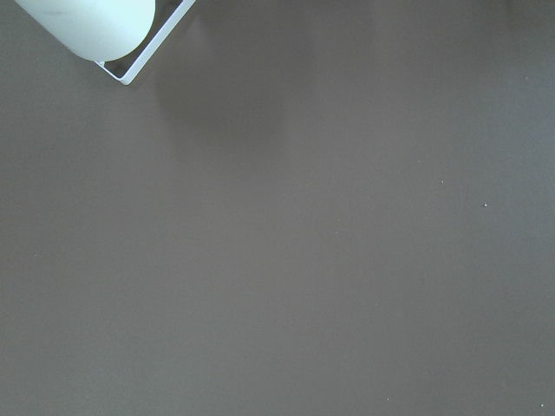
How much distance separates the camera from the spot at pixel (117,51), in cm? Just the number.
27.1
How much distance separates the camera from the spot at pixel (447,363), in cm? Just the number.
34.8
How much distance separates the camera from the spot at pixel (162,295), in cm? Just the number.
35.6
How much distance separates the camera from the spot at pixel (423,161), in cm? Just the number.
34.9
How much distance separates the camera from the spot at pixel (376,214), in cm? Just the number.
35.0
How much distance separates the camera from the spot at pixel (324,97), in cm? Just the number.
35.2
